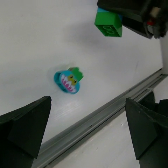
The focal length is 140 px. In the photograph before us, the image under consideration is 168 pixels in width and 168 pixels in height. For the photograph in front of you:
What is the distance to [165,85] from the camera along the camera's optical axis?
0.688 meters

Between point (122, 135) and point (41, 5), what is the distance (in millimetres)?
477

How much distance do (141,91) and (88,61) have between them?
1.083ft

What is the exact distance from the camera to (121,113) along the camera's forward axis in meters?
0.491

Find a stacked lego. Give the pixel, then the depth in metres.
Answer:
[108, 23], 0.196 metres

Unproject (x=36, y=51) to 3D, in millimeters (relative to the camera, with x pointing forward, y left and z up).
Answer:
(311, 104, 73)

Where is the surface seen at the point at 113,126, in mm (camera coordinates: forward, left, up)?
(465, -102, -146)

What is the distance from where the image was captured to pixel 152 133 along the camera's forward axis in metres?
0.080

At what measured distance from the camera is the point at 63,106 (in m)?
0.354

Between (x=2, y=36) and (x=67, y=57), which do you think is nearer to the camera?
(x=2, y=36)

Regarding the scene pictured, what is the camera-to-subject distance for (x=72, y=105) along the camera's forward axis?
371mm

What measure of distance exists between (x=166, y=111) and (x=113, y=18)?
39.9 centimetres

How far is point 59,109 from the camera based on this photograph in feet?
1.144

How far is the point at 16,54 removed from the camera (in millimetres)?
288

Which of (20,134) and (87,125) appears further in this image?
(87,125)

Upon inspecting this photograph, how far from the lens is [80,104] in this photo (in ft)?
1.270

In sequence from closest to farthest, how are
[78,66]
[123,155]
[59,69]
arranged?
1. [59,69]
2. [78,66]
3. [123,155]

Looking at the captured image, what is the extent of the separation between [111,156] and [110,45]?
1.250 feet
